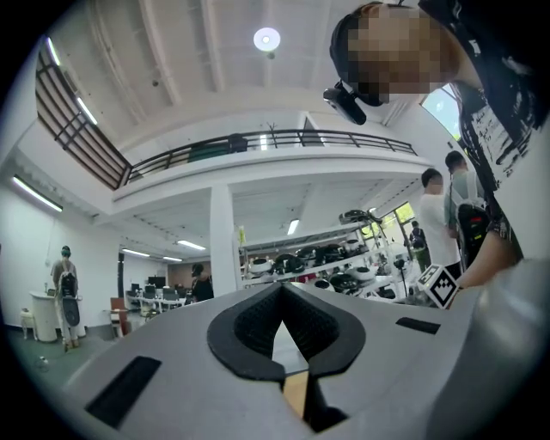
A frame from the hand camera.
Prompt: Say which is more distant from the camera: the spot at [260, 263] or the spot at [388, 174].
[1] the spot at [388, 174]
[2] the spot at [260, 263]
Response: [1] the spot at [388, 174]

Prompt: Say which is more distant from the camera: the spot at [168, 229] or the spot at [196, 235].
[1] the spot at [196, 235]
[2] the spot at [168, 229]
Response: [1] the spot at [196, 235]

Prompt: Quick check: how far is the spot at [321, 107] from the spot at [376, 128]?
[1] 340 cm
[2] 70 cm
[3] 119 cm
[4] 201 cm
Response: [4] 201 cm

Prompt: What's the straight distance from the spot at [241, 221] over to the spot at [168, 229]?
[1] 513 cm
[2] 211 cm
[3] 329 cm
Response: [2] 211 cm

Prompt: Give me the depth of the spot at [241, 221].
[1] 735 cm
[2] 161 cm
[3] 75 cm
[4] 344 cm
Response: [4] 344 cm

